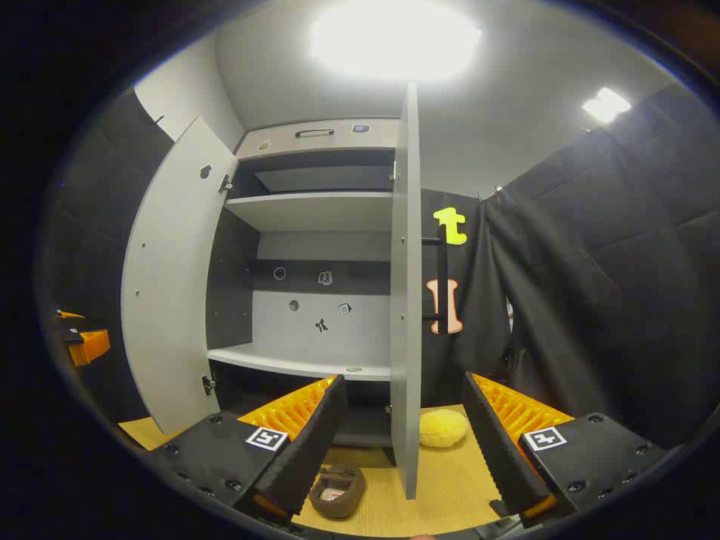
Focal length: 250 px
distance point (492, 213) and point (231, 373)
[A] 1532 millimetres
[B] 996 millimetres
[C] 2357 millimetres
[A]
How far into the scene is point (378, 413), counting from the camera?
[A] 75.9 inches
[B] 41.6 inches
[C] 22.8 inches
[C]
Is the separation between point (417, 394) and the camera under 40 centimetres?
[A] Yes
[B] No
[A]
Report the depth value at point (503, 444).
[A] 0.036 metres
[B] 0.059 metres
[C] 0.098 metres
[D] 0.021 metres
[B]
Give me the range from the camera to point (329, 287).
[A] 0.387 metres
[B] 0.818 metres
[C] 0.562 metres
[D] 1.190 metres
[B]
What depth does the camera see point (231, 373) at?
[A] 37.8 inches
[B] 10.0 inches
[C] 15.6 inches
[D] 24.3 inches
[D]
